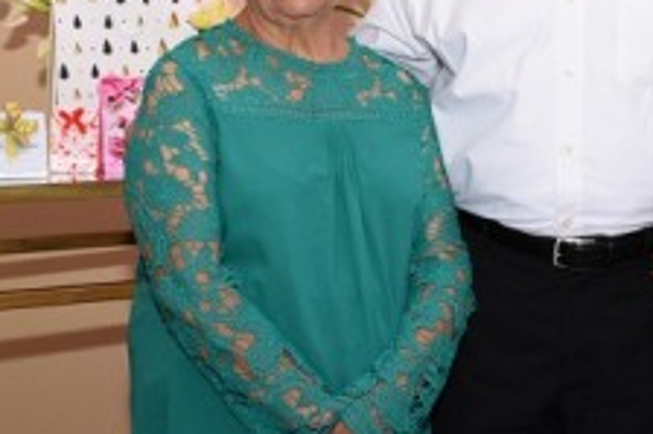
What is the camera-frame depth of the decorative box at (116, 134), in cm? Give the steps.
Edge pixels: (125, 74), (101, 180)
Actual size parallel to the image plane ≈ 18.1 cm
Size in the image = sqrt((125 - 101)^2 + (180 - 74)^2) = 109 px
Focal length ≈ 1480 px
Depth = focal length * actual size / size in the image = 1480 * 18.1 / 109 = 245.8 cm
